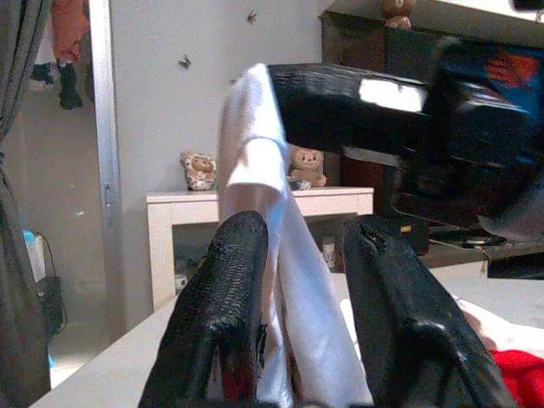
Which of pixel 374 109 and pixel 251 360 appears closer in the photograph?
pixel 251 360

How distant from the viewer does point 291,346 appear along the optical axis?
140mm

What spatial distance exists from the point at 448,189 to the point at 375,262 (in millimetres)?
64

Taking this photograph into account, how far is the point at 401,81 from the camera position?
12.6 cm

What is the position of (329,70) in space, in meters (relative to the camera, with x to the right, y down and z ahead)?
(0.021, -0.051, 0.129)

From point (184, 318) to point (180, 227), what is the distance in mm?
977

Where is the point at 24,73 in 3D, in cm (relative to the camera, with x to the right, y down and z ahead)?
(-75.5, -39.8, 102.7)

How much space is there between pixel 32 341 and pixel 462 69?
4.220ft

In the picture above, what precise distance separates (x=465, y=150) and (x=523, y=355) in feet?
1.02

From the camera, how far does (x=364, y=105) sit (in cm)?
12.4

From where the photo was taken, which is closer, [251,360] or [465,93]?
[251,360]

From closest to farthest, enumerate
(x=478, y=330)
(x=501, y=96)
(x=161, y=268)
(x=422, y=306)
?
(x=422, y=306)
(x=501, y=96)
(x=478, y=330)
(x=161, y=268)

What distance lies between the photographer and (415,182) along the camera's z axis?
0.12 m

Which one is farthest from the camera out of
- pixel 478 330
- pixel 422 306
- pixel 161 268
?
pixel 161 268

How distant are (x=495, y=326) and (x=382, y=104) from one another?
1.330ft

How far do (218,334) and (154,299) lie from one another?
3.287ft

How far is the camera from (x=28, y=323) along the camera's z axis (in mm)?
1024

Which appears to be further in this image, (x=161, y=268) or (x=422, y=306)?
(x=161, y=268)

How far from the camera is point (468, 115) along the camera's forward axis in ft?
0.32

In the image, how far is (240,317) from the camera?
59mm

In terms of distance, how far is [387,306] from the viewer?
0.06 meters

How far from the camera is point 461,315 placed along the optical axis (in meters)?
0.06

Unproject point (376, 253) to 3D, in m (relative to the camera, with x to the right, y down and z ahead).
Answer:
(0.022, 0.010, 0.073)
